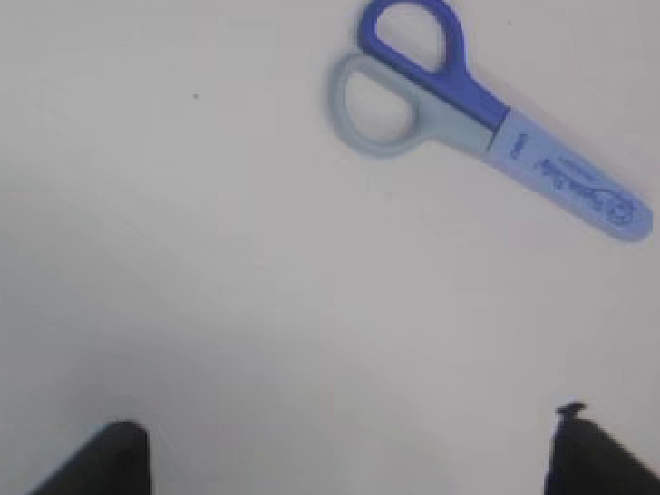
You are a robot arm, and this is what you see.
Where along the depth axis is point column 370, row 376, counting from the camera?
28.2cm
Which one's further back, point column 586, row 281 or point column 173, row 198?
point column 586, row 281
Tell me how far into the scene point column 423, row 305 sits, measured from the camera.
28.6cm
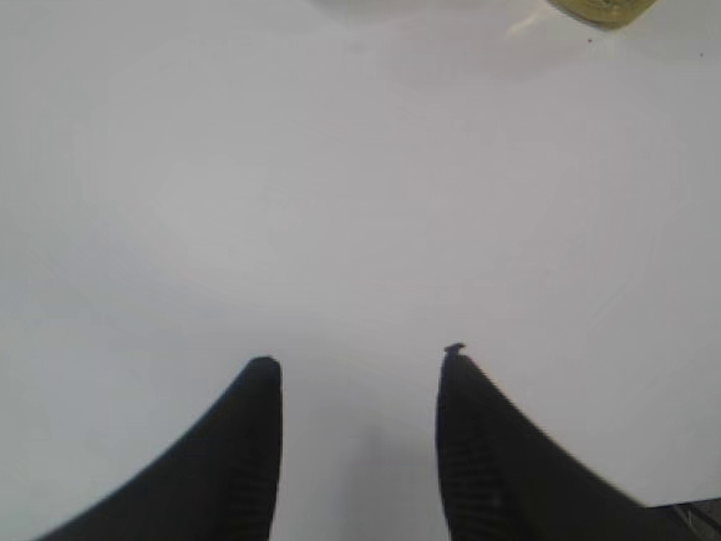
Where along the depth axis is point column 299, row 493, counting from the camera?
31.5cm
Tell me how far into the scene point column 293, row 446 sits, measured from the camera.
31.6cm
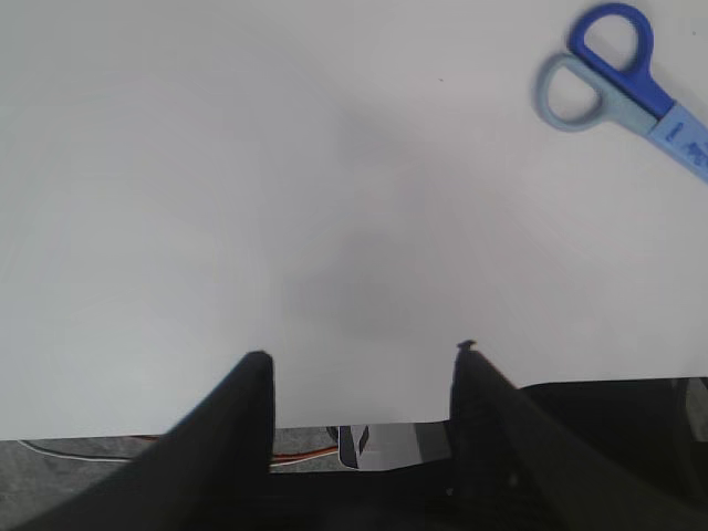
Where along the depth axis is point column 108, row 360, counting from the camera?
28.2cm
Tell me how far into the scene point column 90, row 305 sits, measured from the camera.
26.9cm
